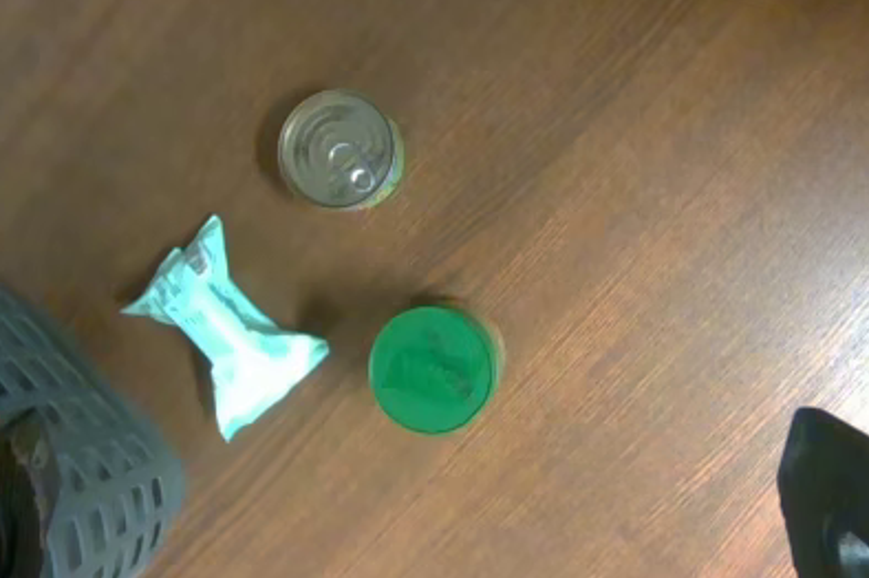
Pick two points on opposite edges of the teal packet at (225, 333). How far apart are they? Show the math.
Real size: about 11.6 cm
Opposite edges: (163, 261), (281, 398)
Size in pixels = sqrt((281 - 163)^2 + (398 - 261)^2) = 181 px
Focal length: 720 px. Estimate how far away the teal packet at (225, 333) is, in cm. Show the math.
Distance = focal length * real size / size in pixels = 720 * 11.6 / 181 = 46.1 cm
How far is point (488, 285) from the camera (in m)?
0.452
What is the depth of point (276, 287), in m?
0.476
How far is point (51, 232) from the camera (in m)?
0.511
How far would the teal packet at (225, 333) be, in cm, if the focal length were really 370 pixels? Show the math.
Distance = focal length * real size / size in pixels = 370 * 11.6 / 181 = 23.7 cm
